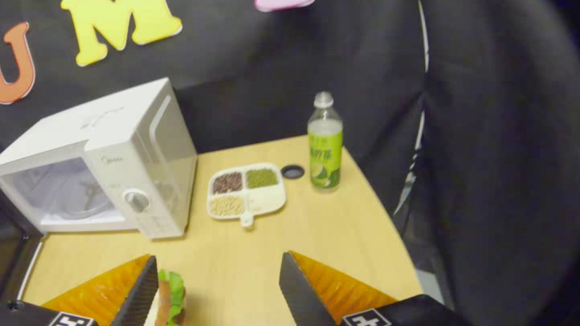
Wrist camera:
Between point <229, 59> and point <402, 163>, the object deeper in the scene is point <402, 163>.
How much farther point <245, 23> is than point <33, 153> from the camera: 25.9 centimetres.
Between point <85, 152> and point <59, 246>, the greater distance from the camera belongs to point <59, 246>.
